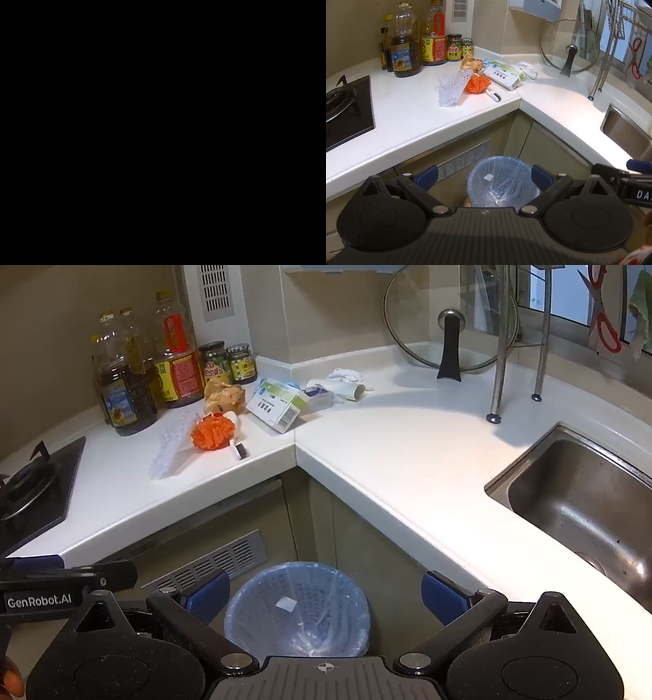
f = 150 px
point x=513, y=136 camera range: 549 mm
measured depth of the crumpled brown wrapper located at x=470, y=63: 463 mm
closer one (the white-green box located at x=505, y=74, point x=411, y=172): point x=411, y=172
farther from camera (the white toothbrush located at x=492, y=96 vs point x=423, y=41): point x=423, y=41
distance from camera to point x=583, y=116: 396 mm
